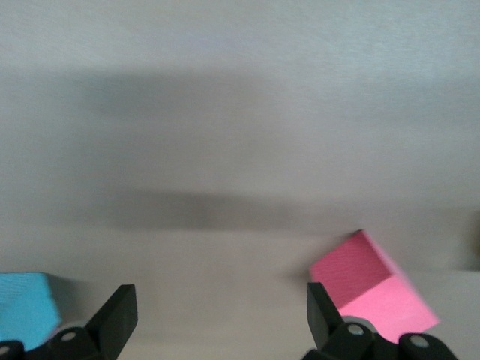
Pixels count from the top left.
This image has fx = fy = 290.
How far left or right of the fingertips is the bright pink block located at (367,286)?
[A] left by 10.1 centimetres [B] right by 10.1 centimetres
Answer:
B
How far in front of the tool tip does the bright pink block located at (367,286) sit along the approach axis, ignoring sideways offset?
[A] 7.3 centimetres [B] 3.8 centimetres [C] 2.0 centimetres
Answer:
B
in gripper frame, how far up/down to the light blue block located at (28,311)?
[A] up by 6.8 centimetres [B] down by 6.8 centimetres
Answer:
B
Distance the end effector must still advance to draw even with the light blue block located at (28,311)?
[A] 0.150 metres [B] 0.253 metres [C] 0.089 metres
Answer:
C
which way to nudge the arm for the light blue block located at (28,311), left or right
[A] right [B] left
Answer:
B
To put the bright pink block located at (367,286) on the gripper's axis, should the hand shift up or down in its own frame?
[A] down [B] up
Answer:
A
